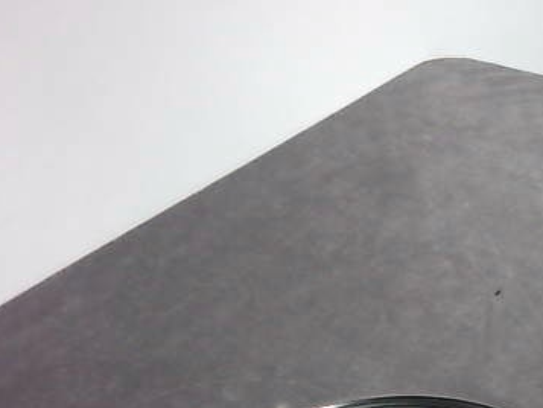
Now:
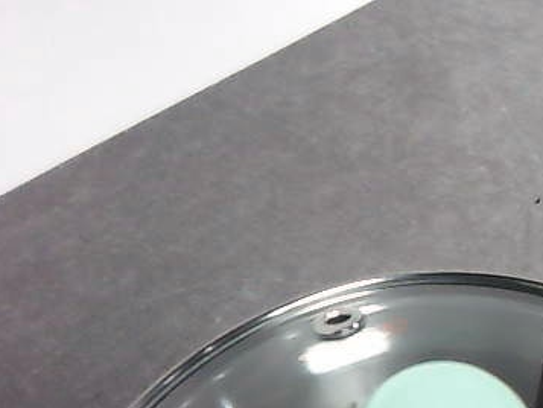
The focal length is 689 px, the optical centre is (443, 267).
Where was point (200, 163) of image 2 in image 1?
[183, 269]
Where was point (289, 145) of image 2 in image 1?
[267, 248]
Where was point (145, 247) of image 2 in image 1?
[131, 353]
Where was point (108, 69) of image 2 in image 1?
[99, 186]
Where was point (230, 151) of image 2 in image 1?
[212, 256]
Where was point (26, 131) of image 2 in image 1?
[21, 247]
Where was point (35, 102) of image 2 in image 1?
[30, 221]
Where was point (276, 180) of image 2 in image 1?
[254, 282]
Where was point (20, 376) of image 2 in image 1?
out of view
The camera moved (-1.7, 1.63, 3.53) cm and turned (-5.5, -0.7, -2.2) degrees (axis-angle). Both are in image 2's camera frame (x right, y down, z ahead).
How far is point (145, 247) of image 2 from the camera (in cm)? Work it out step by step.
Same point in image 1: (131, 353)
Lens distortion: small
Without the rotation = (131, 353) rotated by (5.5, 0.7, 2.2) degrees = (141, 274)
Disparity in y = 274 - 247 = 27 px
Pixels from centre = 274 - 267 = 7 px
Depth = (focal length * move down - pixels from centre * move ahead) / disparity = (689 * 1.63 - 7 * 3.53) / 27 = (1123.07 - 24.71) / 27 = 1098.36 / 27 = 40.7 cm
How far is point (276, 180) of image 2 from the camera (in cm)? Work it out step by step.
Same point in image 1: (254, 282)
Lens distortion: small
Without the rotation = (254, 282) rotated by (5.5, 0.7, 2.2) degrees = (263, 209)
Disparity in y = 209 - 180 = 29 px
Pixels from centre = 209 - 267 = -58 px
Depth = (focal length * move down - pixels from centre * move ahead) / disparity = (689 * 1.63 - (-58) * 3.53) / 29 = (1123.07 - (-204.74)) / 29 = 1327.81 / 29 = 45.8 cm
